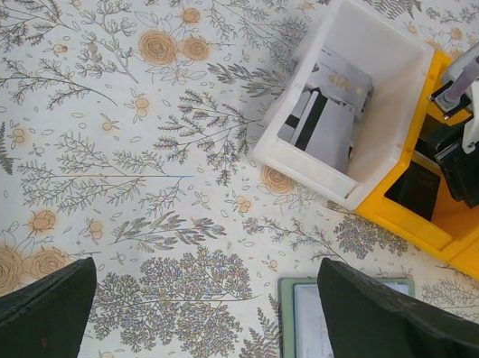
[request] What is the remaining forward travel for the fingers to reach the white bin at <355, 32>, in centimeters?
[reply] 34.4 cm
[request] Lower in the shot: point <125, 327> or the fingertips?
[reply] point <125, 327>
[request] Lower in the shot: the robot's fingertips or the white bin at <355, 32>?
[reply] the robot's fingertips
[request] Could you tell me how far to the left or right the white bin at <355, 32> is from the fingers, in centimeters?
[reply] 15.4 cm to the right
